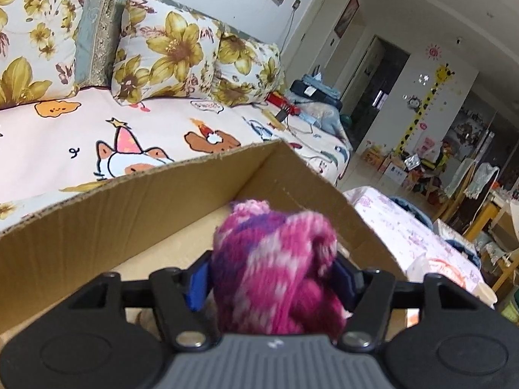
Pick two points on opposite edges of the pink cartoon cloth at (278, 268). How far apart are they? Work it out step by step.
Actual size ≈ 5.2 cm
Edge pixels: (210, 264), (329, 271)
Apparent size = √((329 - 210)² + (271 - 264)²) = 119 px
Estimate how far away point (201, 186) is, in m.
0.207
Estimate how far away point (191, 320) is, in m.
0.068
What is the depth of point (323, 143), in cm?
160.6
